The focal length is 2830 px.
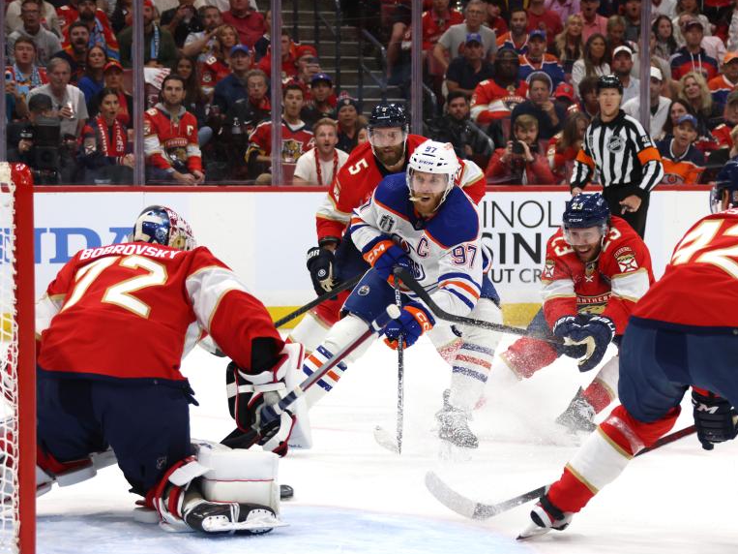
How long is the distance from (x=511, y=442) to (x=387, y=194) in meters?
1.04

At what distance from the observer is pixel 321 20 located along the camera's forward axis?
15769 millimetres

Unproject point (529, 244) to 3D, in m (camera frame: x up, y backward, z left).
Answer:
(0.19, -16.35, -0.93)

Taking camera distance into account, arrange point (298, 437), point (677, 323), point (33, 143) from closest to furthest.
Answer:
1. point (677, 323)
2. point (298, 437)
3. point (33, 143)

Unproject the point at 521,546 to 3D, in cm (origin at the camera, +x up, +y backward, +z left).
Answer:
(-64, -667, -36)

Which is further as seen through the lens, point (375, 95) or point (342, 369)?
point (375, 95)

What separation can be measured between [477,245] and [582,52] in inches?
293

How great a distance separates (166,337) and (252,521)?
1.59ft

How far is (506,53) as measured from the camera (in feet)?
54.0

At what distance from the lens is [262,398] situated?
6.65 meters

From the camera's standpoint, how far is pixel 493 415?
1059 centimetres

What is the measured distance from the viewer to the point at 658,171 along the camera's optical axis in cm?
1315

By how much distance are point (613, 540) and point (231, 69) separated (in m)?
9.02

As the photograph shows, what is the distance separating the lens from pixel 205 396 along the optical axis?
11.5 metres

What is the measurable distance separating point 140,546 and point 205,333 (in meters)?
0.65

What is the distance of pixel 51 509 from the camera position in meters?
7.42

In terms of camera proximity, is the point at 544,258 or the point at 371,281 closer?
the point at 371,281

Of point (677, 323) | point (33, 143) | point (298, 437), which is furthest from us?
point (33, 143)

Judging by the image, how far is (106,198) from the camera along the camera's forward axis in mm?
15215

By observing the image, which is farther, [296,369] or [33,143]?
[33,143]

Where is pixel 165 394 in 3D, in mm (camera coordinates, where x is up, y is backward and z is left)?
(-276, -6645, 477)

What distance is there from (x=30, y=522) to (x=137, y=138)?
9.87 m

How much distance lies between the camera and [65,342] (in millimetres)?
6641
